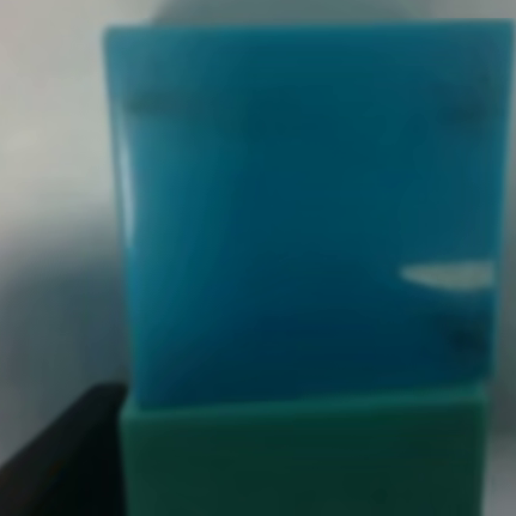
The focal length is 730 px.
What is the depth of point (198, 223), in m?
0.080
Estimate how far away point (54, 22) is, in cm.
10.5
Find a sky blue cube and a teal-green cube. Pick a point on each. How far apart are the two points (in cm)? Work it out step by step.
Sky blue cube: at (307, 211), depth ≈ 8.0 cm
Teal-green cube: at (301, 456), depth ≈ 8.6 cm
Offset across the image ≈ 2.9 cm
Depth offset = 8.6 - 8.0 = 0.6 cm
Total distance = √(offset across the image² + depth offset²) = √(2.9² + 0.6²) = 3.0 cm
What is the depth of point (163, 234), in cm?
8.0
